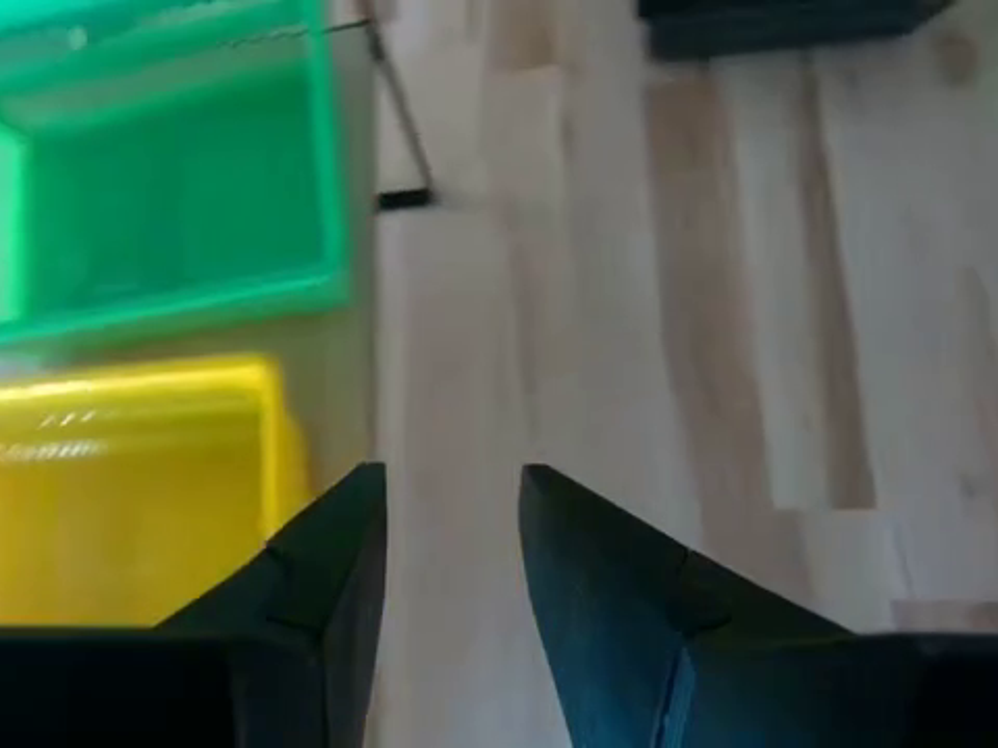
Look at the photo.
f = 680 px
Q1. On which side, left or right, of the fingers is the green basket at (96,196)?
A1. left

Q2. How far does the TCP still need to travel forward to reach the level of the green basket at (96,196)? A rough figure will do.
A2. 16 centimeters

Q3. in gripper-cam coordinates, is the green basket at (96,196) an up move or a down move?
A3. up

Q4. In the image, to point at the yellow basket at (59,499), up or down for the end effector?
A4. down

Q5. Determine whether the yellow basket at (59,499) is positioned to the right of the gripper in the frame. Answer yes or no.
A5. no

